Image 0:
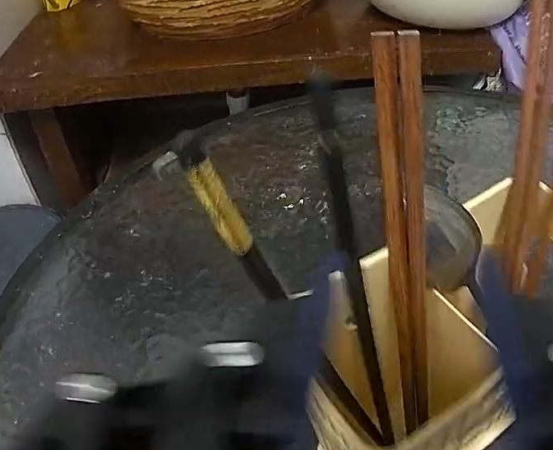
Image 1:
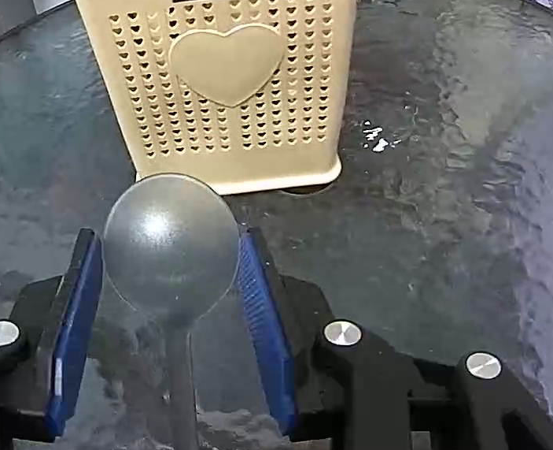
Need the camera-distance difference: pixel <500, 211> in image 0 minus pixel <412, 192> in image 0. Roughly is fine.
0.05m.

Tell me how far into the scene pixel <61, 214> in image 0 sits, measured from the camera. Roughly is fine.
0.93m.

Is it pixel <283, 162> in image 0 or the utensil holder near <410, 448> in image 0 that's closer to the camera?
The utensil holder near <410, 448> in image 0.

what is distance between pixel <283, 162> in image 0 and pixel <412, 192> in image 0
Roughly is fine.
0.33m.

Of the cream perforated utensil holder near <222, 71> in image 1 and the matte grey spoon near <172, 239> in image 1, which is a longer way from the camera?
The cream perforated utensil holder.

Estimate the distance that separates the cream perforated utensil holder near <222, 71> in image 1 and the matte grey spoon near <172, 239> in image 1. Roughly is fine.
0.13m.

